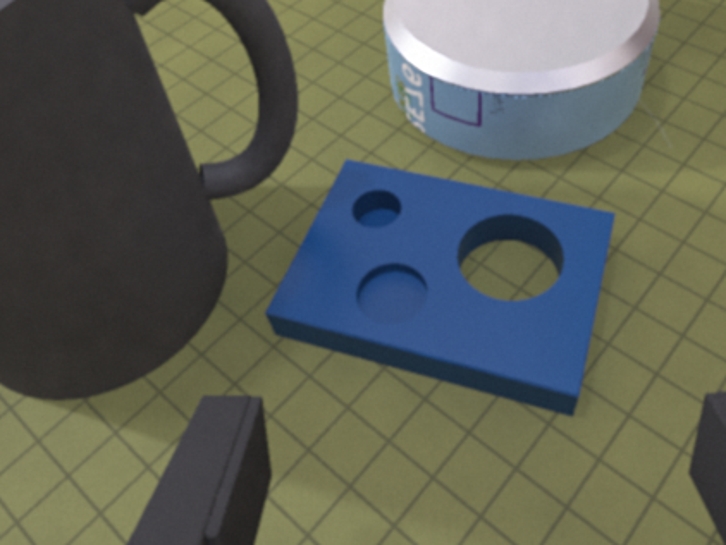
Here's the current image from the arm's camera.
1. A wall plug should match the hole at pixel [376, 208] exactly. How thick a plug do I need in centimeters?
1.4
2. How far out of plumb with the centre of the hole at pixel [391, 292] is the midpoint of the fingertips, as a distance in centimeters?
5.7
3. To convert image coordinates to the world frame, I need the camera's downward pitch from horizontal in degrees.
55
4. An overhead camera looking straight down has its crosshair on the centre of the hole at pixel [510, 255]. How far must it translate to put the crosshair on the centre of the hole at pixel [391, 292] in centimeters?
3.2
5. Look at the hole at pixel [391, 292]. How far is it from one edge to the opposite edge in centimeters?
1.8
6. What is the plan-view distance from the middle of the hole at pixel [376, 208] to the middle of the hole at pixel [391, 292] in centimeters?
2.8
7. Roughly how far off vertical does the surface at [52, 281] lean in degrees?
2
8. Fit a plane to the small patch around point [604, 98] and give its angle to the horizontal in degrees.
90
